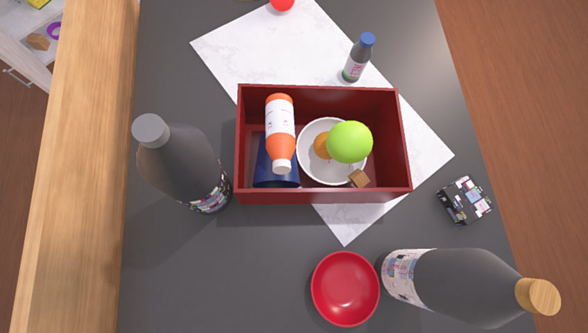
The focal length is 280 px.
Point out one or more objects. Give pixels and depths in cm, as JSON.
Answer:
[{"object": "bowl", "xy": [345, 288], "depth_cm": 52.8}, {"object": "box", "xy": [464, 200], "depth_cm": 57.6}, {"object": "block", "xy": [358, 178], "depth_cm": 51.9}, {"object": "bottle", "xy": [181, 164], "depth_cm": 30.8}]

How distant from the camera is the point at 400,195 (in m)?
0.504

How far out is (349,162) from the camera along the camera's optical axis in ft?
1.625

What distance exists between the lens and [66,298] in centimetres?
43.0

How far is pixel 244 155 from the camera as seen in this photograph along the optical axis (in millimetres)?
579

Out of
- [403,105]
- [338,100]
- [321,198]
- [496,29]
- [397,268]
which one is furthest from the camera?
[496,29]

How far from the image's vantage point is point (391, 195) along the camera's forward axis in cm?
50.2

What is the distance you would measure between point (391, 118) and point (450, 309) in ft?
1.113

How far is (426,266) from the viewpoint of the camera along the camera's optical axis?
1.231 ft

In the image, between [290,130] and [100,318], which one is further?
[100,318]

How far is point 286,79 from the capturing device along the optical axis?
65.3cm

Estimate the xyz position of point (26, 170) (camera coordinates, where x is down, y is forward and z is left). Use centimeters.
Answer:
(1.7, 122.5, 117.6)

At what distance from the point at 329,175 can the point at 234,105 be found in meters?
0.261

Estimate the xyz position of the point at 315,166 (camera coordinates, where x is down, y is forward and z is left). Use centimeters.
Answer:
(-0.1, 58.8, -4.5)

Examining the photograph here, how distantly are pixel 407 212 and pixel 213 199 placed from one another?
1.302ft

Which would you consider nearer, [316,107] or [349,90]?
[349,90]

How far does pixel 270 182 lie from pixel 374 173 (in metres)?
0.224

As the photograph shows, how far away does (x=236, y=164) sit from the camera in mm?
457
